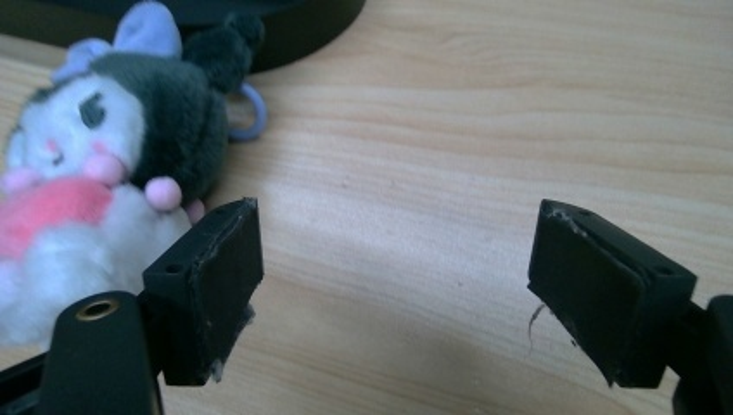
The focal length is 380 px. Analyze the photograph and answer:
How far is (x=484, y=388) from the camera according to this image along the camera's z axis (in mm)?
122

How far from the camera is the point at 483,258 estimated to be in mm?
142

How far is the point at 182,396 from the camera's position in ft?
0.399

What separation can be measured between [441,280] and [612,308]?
2.78 inches

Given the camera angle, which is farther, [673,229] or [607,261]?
[673,229]

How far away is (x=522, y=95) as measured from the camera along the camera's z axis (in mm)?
177

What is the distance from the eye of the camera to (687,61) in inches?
7.30

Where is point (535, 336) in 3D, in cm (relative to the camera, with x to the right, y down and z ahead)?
(5.9, 4.5, 13.0)

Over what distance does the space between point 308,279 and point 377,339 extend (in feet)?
0.109

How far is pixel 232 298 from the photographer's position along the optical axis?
0.080 m

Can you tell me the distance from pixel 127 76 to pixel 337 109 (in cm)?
8.5

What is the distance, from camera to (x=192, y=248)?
72mm

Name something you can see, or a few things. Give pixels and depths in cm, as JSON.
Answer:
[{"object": "plush doll", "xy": [94, 166], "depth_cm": 10.6}]

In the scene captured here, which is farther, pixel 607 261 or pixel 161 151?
pixel 161 151

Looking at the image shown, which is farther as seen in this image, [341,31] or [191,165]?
[341,31]

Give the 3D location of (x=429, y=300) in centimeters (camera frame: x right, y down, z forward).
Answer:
(2.3, 3.4, 13.6)

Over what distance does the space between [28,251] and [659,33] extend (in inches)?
10.81

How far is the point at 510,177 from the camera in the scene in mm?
158
